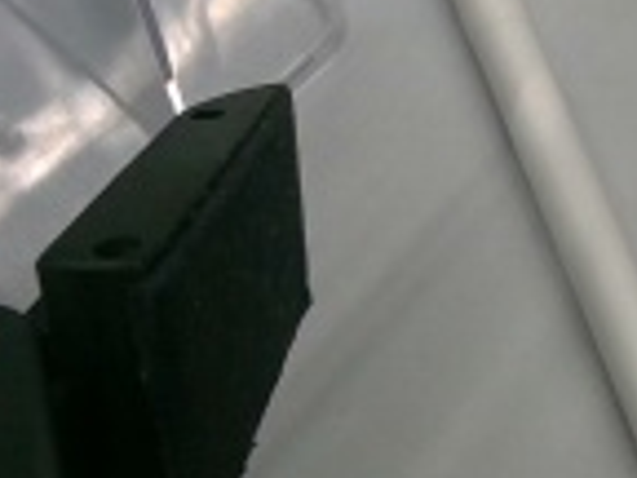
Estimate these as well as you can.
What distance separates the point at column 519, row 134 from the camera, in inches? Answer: 7.2
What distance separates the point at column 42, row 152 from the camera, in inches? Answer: 7.5
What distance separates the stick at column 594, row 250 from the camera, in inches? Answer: 6.8
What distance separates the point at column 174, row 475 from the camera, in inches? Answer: 3.2
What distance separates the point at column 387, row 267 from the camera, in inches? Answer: 7.3
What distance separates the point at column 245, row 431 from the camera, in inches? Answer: 3.8
